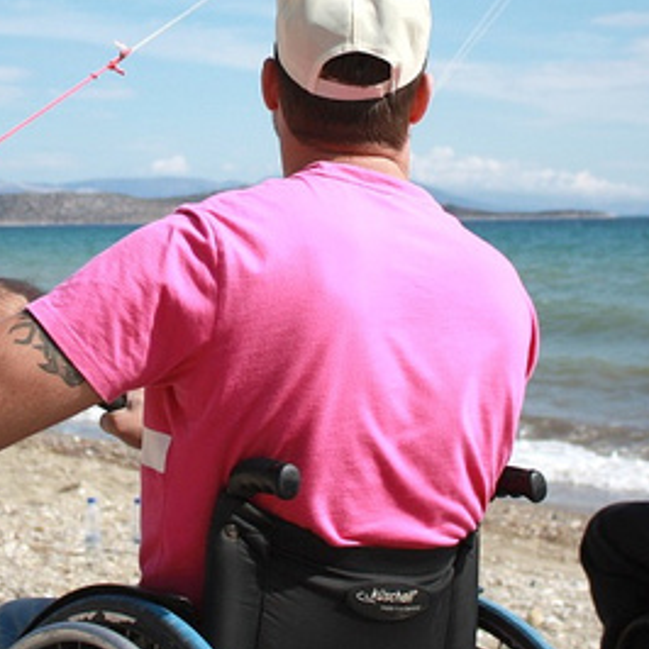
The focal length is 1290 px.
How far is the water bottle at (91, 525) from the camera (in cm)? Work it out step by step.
Edge pixels: (92, 496), (92, 553)
Real span ≈ 27.0 cm
Apparent span = 553 - 496 = 57 px
Distance = focal length × real span / apparent span = 1290 × 27.0 / 57 = 611.1 cm
